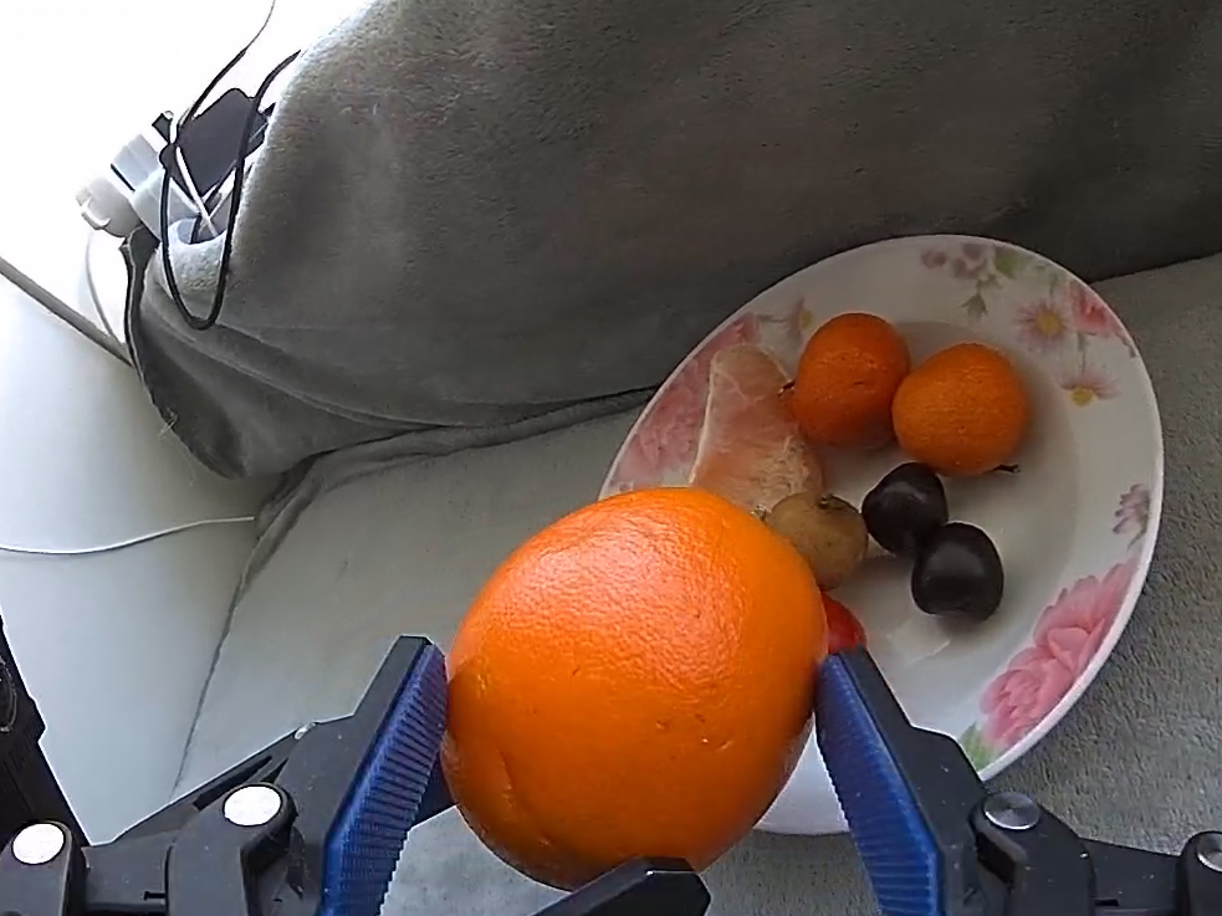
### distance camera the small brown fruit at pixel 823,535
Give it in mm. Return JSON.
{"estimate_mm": 187}

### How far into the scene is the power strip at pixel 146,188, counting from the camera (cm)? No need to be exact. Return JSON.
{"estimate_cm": 36}

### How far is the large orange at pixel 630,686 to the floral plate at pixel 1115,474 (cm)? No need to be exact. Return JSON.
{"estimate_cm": 12}

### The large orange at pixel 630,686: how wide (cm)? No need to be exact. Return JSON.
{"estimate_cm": 6}

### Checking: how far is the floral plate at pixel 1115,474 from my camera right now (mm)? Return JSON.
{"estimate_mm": 149}

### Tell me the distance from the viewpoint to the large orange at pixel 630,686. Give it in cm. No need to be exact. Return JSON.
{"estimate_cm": 10}

